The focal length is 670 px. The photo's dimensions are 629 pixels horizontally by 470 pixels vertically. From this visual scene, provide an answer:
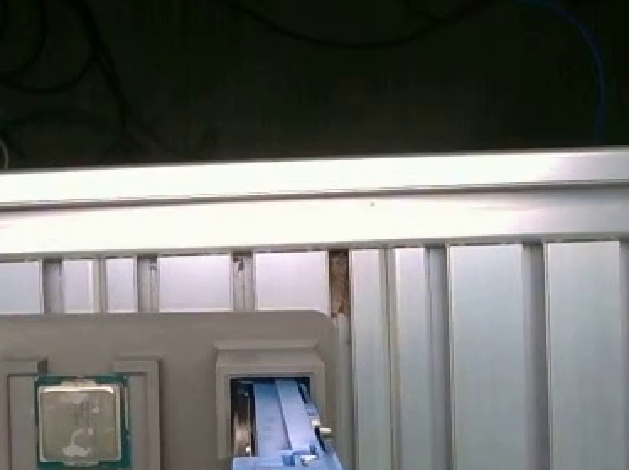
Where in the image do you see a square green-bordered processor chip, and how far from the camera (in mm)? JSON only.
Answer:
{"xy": [80, 421], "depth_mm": 247}

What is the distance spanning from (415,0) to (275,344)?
3.233 ft

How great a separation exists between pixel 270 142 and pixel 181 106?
159 mm

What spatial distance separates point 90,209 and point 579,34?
1083mm

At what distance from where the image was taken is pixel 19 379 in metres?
0.249

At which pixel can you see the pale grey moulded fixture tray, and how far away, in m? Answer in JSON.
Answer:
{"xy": [179, 342], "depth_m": 0.263}

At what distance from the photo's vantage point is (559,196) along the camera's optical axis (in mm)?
289

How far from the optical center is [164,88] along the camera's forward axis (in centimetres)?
109.0

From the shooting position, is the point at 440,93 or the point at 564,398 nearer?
the point at 564,398

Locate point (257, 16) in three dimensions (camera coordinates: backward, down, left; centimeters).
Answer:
(-110.5, -36.2, 9.7)

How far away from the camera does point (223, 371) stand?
0.241 metres

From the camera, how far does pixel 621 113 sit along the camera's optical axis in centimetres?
116.9

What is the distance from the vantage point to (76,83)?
107.8cm

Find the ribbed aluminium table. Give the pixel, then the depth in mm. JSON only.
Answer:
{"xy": [532, 374], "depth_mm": 286}

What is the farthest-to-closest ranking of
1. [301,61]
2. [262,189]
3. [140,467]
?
1. [301,61]
2. [262,189]
3. [140,467]

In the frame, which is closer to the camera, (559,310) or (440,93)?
(559,310)

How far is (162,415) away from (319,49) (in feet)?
3.077

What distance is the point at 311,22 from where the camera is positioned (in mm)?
1115

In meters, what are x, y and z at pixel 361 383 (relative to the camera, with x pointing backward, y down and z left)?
(-0.279, 0.061, -0.019)

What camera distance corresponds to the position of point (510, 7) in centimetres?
114.9
